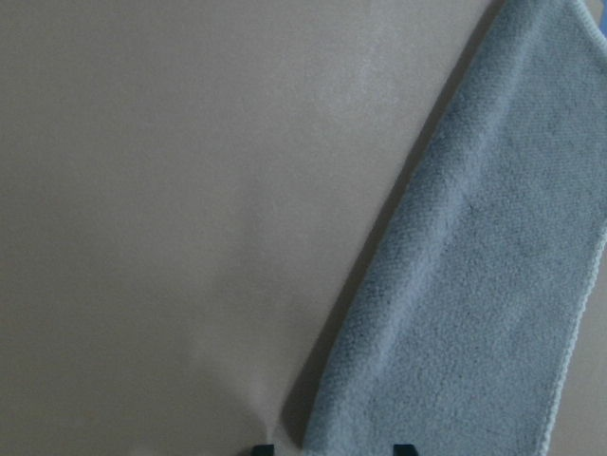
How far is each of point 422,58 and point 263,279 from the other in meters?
0.120

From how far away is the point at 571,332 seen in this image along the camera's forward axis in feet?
0.722

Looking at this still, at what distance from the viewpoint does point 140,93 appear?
0.143m

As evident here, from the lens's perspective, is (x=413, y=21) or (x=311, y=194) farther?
(x=413, y=21)

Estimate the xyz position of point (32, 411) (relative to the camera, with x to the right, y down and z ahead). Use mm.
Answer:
(-78, 53, 127)

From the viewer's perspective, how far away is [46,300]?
130mm

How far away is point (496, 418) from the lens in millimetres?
195

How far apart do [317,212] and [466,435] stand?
0.378ft

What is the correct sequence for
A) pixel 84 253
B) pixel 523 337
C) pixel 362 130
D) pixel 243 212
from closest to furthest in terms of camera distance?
pixel 84 253 < pixel 243 212 < pixel 362 130 < pixel 523 337

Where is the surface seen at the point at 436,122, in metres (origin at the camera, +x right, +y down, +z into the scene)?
(0.060, -0.048, 0.197)

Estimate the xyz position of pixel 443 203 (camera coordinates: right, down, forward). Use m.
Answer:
(0.058, -0.011, 0.184)

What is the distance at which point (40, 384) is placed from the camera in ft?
0.419

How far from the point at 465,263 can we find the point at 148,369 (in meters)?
0.133

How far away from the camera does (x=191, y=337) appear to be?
0.147 meters

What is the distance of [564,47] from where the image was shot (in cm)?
23.1

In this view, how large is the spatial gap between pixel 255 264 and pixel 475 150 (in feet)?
0.358

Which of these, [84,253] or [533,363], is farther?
[533,363]

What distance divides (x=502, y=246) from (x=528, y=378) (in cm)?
6.4

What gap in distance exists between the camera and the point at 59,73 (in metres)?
0.133

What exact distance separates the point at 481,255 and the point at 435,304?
3.3 centimetres

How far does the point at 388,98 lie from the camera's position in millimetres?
185

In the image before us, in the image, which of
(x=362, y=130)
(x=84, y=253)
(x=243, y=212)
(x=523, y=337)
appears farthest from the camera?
(x=523, y=337)
